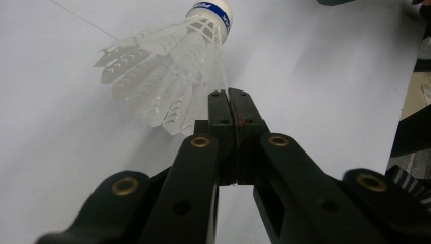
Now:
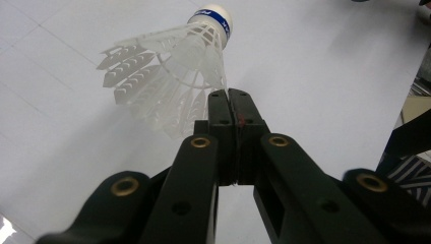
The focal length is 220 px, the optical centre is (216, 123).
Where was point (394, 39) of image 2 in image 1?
[378, 45]
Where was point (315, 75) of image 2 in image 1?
[278, 114]
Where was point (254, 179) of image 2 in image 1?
on the gripper
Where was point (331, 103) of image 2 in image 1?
hidden
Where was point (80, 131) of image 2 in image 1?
out of view
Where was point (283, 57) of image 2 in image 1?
hidden
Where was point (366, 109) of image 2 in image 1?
[349, 153]
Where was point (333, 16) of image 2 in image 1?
[298, 21]
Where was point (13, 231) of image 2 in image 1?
out of view
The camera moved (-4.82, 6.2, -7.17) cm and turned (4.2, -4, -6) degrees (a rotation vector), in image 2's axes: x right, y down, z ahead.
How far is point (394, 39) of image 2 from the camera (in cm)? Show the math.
Match in image 1: (378, 45)
Lens distortion: small
Corrected for the turn = (378, 45) rotated by (-4.2, 4, 6) degrees = (406, 77)
Parallax in y = 77 - 39 = 38 px
Pixels from centre = 77 - 123 = -46 px
Depth = (focal length * move down - pixels from centre * move ahead) / parallax = (220 * 6.2 - (-46) * (-7.17)) / 38 = (1364 - 329.82) / 38 = 1034.18 / 38 = 27.2 cm
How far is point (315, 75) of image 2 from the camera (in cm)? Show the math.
Match in image 1: (278, 114)
Lens distortion: small
Corrected for the turn = (278, 114) rotated by (-4.2, 4, 6) degrees = (295, 138)
Parallax in y = 138 - 75 = 63 px
Pixels from centre = 138 - 123 = 15 px
Depth = (focal length * move down - pixels from centre * move ahead) / parallax = (220 * 6.2 - 15 * (-7.17)) / 63 = (1364 - (-107.55)) / 63 = 1471.55 / 63 = 23.4 cm
